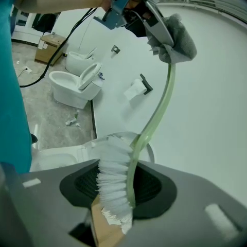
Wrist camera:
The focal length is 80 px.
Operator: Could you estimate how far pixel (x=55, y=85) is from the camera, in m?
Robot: Depth: 0.727 m.
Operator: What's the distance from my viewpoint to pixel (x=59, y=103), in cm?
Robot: Depth: 97.5 cm.
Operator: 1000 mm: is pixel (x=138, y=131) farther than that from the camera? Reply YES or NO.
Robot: NO
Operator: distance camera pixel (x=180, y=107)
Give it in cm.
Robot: Looks like 51.2 cm.
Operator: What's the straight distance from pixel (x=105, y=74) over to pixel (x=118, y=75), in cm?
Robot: That's roughly 40.0 cm.
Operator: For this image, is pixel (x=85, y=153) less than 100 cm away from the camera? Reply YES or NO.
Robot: YES
